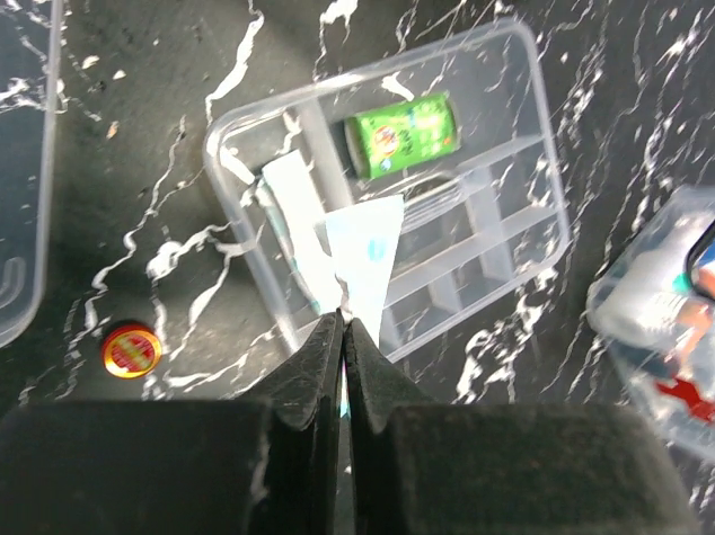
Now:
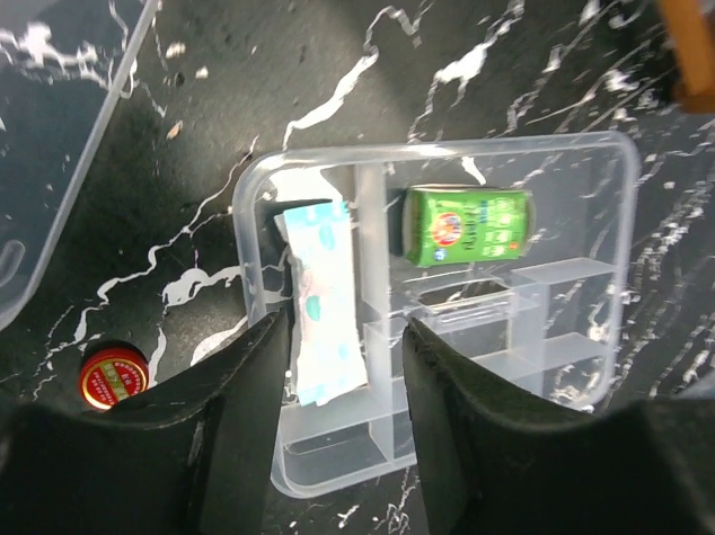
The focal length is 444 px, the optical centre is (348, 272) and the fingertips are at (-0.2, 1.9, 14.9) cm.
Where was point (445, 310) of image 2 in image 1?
[408, 210]
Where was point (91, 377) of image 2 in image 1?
[112, 353]
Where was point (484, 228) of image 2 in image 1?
[416, 131]
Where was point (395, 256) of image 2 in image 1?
[350, 177]
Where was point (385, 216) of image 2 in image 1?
[332, 146]
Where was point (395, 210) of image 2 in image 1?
[338, 139]
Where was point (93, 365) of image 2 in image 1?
[109, 343]
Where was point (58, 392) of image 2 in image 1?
[91, 374]
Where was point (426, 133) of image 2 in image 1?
[328, 72]
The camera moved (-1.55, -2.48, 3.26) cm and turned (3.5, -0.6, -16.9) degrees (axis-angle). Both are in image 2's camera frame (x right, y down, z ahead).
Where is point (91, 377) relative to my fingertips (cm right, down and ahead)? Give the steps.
Match in image 1: (112, 353)
Lens distortion: small
With the camera's turn undone = (112, 353) rotated by (-3.5, 0.6, 16.9) degrees = (99, 308)
Shift in y = 308 - 377 = -69 px
Pixels from centre = 308 - 272 = 36 px
Depth = (focal length · move down - pixels from centre · move ahead) / shift = (444 · (-2.48) - 36 · 3.26) / (-69) = (-1101.12 - 117.36) / (-69) = -1218.48 / (-69) = 17.7 cm
Right of the camera = (x - centre x) · depth / focal length = (91 - 348) · 17.7 / 444 = -10.2 cm
Down from the camera = (y - centre y) · depth / focal length = (377 - 272) · 17.7 / 444 = 4.2 cm
From the fingertips = (right, down, depth) - fingertips = (-10.2, 4.2, 17.7) - (-0.2, 1.9, 14.9) = (-10.0, 2.3, 2.8) cm
Between the fingers? no
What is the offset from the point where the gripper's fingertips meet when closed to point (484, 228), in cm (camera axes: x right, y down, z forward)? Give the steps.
Match in image 1: (416, 131)
Lens distortion: small
With the camera's turn undone = (416, 131) rotated by (-3.5, 0.6, 16.9) degrees = (453, 186)
Shift in y = 186 - 228 = -42 px
Pixels from centre = 186 - 272 = -86 px
Depth = (focal length · move down - pixels from centre · move ahead) / shift = (444 · (-2.48) - (-86) · 3.26) / (-42) = (-1101.12 - (-280.36)) / (-42) = -820.76 / (-42) = 19.5 cm
Right of the camera = (x - centre x) · depth / focal length = (484 - 348) · 19.5 / 444 = 6.0 cm
Down from the camera = (y - centre y) · depth / focal length = (228 - 272) · 19.5 / 444 = -1.9 cm
From the fingertips = (right, down, depth) - fingertips = (6.0, -1.9, 19.5) - (-0.2, 1.9, 14.9) = (6.2, -3.8, 4.6) cm
Between the fingers? no
